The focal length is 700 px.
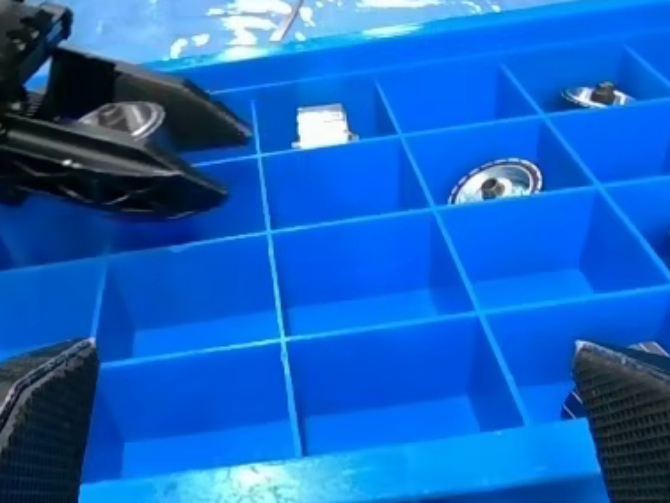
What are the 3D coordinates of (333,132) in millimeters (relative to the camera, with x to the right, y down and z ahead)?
(-1, -46, 278)

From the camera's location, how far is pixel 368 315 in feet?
0.789

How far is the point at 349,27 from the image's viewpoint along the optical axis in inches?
18.24

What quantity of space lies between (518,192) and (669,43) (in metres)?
0.106

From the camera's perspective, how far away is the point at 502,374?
0.184 metres

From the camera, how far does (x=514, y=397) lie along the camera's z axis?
17.7 cm

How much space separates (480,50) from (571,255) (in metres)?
0.096

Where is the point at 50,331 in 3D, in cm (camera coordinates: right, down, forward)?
(-9.8, 2.8, 22.9)

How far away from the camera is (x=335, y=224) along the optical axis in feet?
0.743

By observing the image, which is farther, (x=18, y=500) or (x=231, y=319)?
(x=231, y=319)

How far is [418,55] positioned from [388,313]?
114 millimetres

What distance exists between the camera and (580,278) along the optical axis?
0.812 ft

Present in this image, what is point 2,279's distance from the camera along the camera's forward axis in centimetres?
21.6

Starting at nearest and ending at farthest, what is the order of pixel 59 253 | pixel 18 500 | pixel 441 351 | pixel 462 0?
pixel 18 500
pixel 441 351
pixel 59 253
pixel 462 0

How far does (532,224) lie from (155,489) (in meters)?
0.155

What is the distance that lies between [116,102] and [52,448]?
0.645 ft

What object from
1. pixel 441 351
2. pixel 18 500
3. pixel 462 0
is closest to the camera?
pixel 18 500

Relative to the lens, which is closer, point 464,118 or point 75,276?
point 75,276

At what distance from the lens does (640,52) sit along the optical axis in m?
0.299

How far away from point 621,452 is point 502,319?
10.3cm

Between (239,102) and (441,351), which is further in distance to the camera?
(239,102)

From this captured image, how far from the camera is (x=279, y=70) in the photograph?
28.7cm

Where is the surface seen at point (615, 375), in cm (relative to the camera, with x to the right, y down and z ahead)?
(3.7, 1.7, 9.7)
